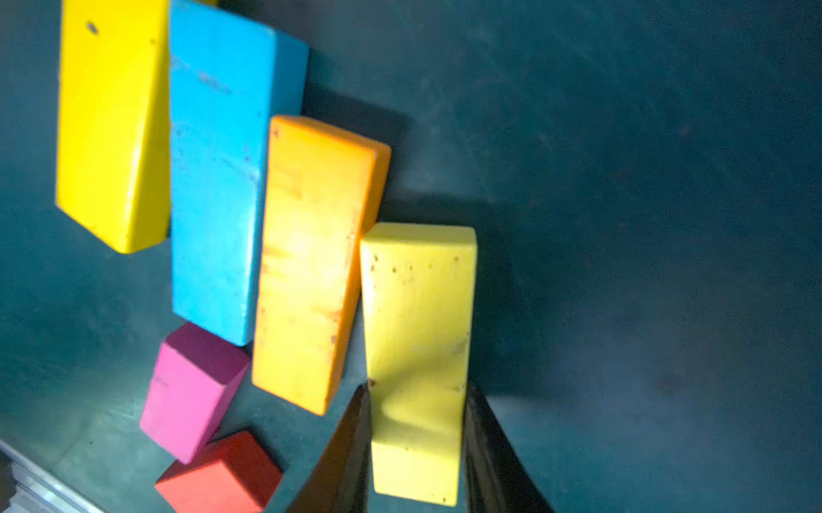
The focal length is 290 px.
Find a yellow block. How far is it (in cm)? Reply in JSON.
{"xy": [418, 259], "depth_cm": 7.0}
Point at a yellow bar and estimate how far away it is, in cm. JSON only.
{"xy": [112, 118], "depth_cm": 8.1}
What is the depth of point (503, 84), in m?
0.069
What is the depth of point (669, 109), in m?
0.063
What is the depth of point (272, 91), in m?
0.072
